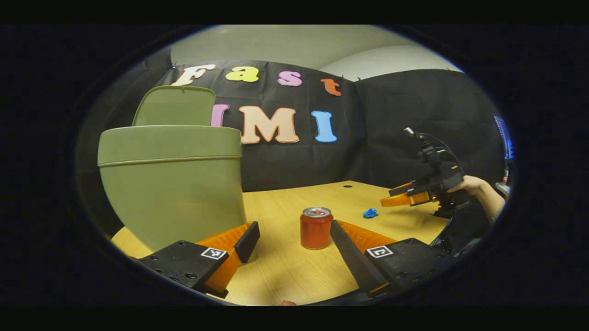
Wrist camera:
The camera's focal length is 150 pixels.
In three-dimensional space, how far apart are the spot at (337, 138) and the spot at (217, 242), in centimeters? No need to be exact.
They're about 102 cm apart.
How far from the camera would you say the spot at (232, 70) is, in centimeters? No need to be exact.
It's roughly 77 cm from the lens.
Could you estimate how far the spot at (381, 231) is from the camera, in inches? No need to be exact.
Its depth is about 11 in.
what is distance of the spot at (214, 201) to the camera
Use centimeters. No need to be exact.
Maybe 15 cm.
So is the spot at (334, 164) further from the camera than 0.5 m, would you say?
Yep.
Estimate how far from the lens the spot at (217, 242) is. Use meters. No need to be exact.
Roughly 0.09 m from the viewpoint.
